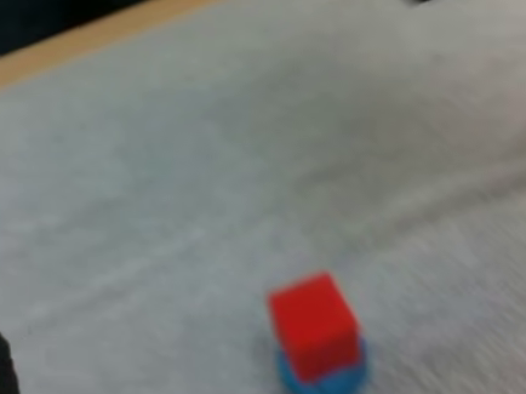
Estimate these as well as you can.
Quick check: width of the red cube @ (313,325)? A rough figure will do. ~4 cm
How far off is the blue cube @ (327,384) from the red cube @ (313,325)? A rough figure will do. ~4 cm
